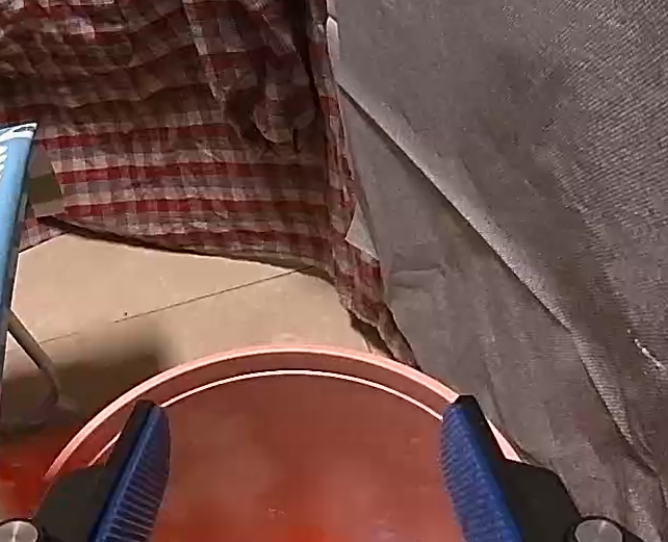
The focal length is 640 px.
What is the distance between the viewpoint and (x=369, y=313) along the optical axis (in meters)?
0.62

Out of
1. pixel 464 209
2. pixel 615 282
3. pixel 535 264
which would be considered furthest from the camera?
pixel 464 209

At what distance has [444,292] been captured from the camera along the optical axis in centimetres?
35.5

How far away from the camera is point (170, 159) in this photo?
0.73 meters

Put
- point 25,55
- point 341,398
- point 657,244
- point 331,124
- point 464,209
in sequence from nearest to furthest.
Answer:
1. point 657,244
2. point 464,209
3. point 341,398
4. point 331,124
5. point 25,55

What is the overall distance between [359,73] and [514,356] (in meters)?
0.20

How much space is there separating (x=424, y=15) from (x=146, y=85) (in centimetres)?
46.4

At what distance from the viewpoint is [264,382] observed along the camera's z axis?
0.35 meters

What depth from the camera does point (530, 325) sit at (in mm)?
264

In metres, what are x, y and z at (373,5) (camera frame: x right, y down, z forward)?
(0.022, -0.145, 0.329)

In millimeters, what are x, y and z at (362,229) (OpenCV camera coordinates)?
(22, -32, 494)

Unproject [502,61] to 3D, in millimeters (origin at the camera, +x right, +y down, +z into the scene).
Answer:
(61, -75, 218)

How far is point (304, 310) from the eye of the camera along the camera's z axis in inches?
29.06

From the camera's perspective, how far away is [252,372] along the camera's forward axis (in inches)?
13.63

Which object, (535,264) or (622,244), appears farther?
(535,264)

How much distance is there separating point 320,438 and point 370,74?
0.721ft

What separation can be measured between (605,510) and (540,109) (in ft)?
0.51

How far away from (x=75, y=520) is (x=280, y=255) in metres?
0.68

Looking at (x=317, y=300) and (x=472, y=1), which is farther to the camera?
(x=317, y=300)

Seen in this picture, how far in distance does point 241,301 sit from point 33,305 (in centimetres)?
29.8

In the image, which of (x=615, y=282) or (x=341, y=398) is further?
(x=341, y=398)

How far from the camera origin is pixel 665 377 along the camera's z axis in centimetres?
16.8

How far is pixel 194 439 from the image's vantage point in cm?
36.2
